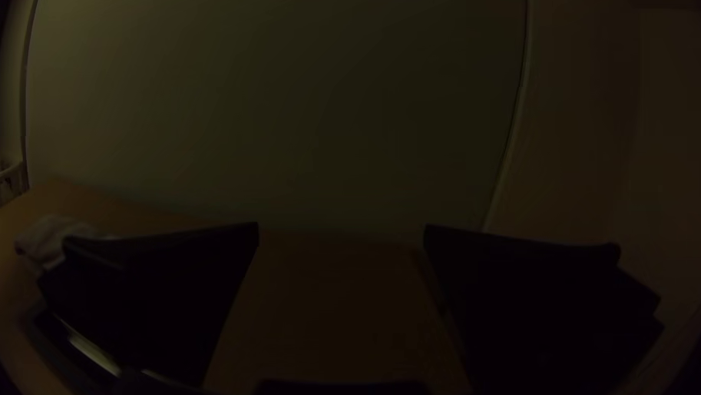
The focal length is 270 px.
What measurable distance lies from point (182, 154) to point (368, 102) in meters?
0.466

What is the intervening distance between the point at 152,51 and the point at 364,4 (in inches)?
20.98

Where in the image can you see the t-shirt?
[54,238]

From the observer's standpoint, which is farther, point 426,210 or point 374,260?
point 426,210

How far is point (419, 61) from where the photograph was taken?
1.742ft

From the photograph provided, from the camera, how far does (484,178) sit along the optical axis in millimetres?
670

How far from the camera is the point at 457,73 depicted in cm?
55.1

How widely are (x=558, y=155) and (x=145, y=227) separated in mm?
1107

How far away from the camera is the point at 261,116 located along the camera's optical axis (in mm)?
538

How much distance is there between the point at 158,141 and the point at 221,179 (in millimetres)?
202

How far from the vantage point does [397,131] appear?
588mm

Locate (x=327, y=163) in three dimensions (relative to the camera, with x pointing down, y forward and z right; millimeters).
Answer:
(-78, 597, -52)

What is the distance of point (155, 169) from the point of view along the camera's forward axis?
0.547m

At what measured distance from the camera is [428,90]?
1.837ft

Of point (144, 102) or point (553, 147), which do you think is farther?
point (553, 147)

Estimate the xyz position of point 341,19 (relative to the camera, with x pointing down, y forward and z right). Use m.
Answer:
(-0.382, 0.477, -0.018)

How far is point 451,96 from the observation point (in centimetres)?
57.1

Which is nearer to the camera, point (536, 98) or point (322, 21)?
point (322, 21)
